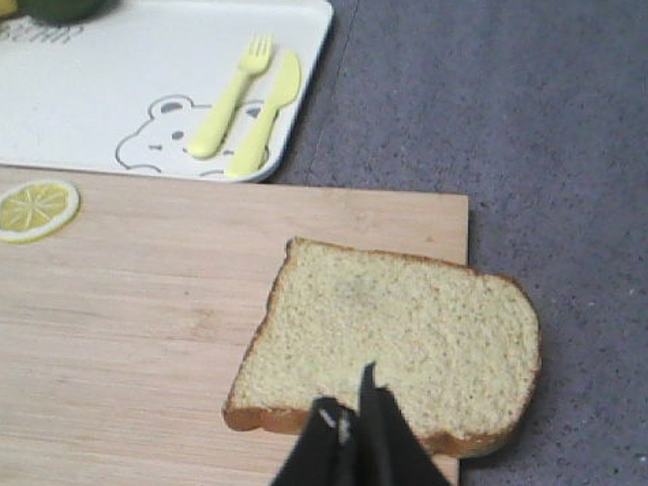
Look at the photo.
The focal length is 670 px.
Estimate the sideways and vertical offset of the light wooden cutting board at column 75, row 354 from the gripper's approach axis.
left: 14.7cm; down: 10.2cm

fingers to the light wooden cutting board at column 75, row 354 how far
28.5cm

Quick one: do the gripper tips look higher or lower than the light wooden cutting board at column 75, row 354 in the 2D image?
lower

